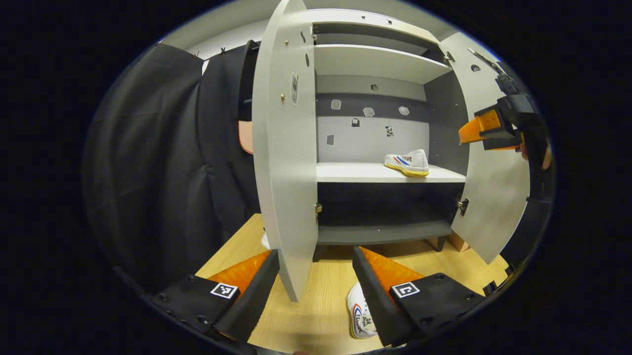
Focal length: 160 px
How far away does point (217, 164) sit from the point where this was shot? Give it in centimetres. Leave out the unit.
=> 83.7
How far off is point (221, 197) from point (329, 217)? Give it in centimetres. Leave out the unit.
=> 71.3
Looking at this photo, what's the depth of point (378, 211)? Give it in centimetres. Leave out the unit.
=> 56.2
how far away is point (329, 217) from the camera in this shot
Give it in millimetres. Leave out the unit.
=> 547
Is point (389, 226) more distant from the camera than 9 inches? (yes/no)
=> Yes
